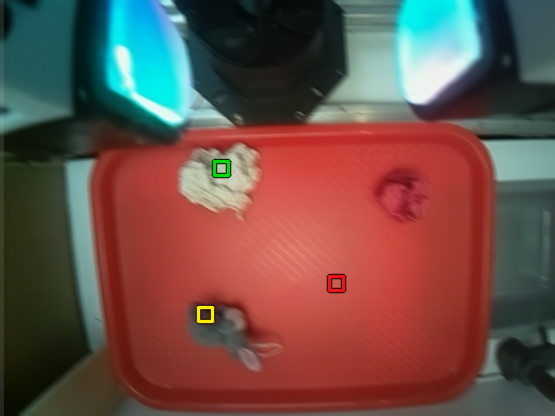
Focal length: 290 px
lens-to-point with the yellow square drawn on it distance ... 31.5 cm
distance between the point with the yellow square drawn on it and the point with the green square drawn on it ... 16.2 cm
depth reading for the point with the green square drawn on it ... 29.7 cm
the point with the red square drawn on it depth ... 31.7 cm
